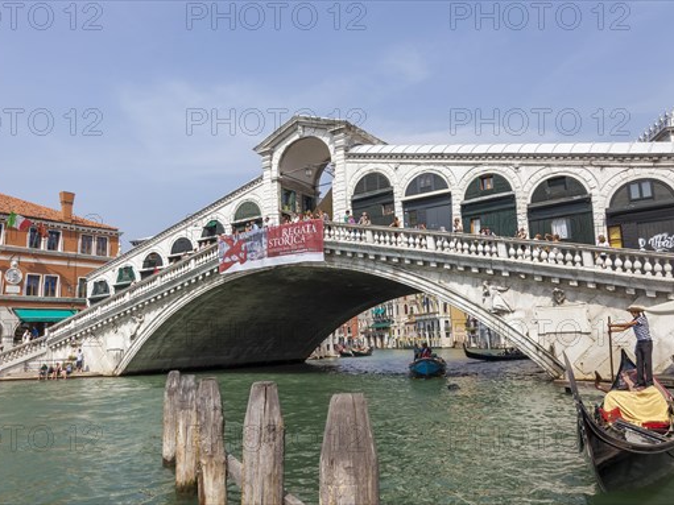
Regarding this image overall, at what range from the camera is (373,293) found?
971 inches

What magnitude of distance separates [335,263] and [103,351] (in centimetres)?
1196

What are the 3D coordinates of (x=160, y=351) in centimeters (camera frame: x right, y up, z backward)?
(-813, -455, -2360)

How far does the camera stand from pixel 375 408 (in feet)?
41.1

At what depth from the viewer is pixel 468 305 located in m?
15.0

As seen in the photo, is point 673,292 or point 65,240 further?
point 65,240

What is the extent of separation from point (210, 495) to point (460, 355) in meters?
44.4

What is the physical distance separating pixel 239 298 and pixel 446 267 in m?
10.4

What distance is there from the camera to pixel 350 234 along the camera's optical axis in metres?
17.6

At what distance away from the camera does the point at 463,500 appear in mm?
5984

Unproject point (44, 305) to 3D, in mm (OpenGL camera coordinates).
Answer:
(-16849, -3034, -29253)

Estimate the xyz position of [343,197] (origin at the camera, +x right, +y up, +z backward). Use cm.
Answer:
(27, 232, -2181)

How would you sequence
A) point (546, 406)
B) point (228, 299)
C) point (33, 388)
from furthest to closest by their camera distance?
1. point (228, 299)
2. point (33, 388)
3. point (546, 406)

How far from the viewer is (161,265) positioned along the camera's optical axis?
90.4ft

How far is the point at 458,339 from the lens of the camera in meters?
69.6

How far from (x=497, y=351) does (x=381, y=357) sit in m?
11.4

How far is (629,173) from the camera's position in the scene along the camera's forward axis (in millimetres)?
16202

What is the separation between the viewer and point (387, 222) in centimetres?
2070

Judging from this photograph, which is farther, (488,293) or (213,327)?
(213,327)

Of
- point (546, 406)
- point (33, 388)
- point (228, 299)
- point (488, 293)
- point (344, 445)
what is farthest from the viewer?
point (228, 299)

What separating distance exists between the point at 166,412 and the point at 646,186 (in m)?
15.2

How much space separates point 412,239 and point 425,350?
6287 millimetres

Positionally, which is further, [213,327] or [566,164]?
[213,327]
